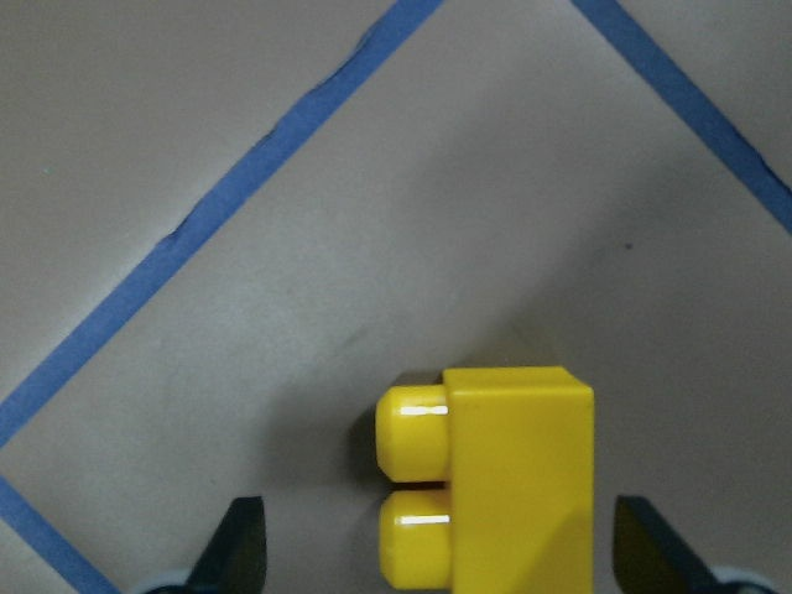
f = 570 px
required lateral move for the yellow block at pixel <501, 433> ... right
